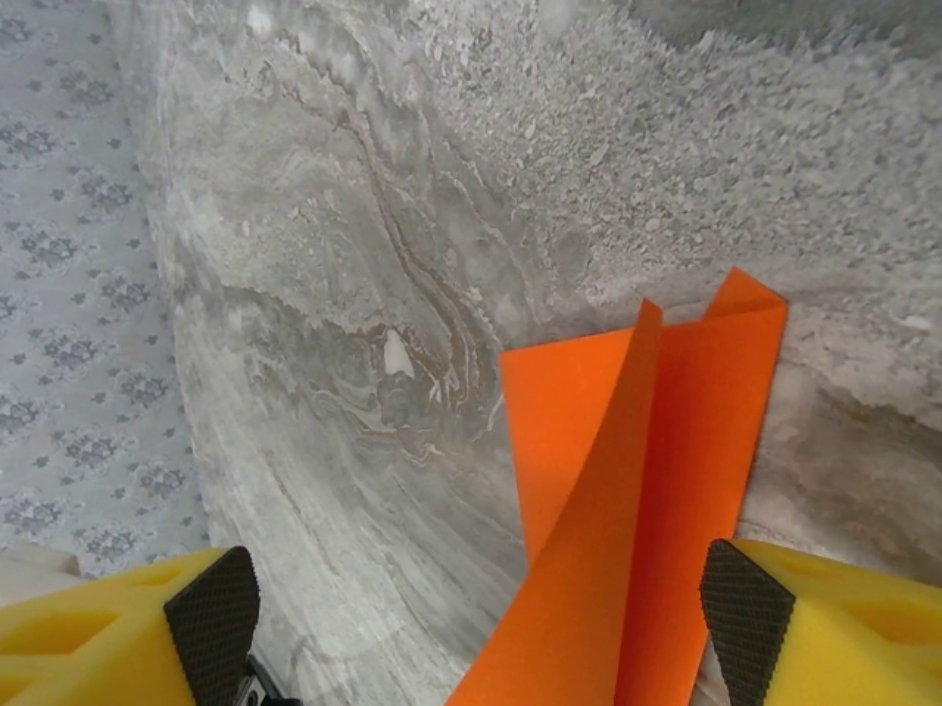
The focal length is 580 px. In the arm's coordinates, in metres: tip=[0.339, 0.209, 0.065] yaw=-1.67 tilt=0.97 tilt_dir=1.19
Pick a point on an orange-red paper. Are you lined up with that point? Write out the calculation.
Orange-red paper: at (636, 422)
Spot straight below the gripper: (657, 493)
Gap right in the picture ≈ 0.004 m
Gap up in the picture ≈ 0.020 m
Picture right, in the arm's axes = (cos(yaw), sin(yaw)) = (cos(-1.67), sin(-1.67)) = (-0.099, -0.995)
Picture up, in the arm's axes = (-sin(yaw), cos(yaw)) = (0.995, -0.099)
Move = gap right × picture right + gap up × picture up = 0.004 × (-0.099, -0.995) + 0.020 × (0.995, -0.099) = (0.020, -0.006) m
New position = tip + move = (0.339, 0.209) + (0.020, -0.006) = (0.359, 0.203) m
Distance to move = √(0.020² + (-0.006)²) = 0.021 m
Lined up (within 0.02 m)? 0.021 ≥ 0.02, so no
